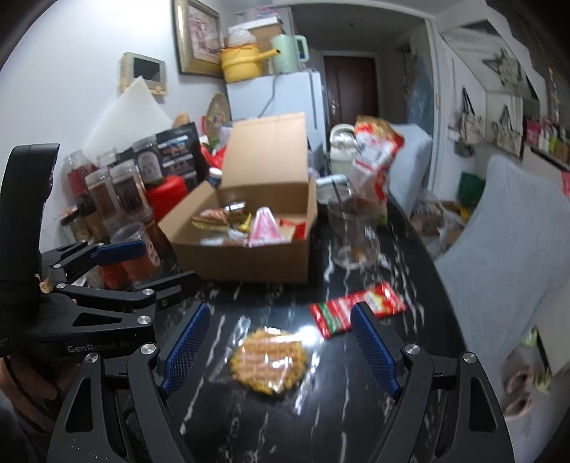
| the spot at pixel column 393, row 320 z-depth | 0.272 metres |
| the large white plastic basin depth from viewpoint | Not in frame |
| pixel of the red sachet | column 338, row 313 |
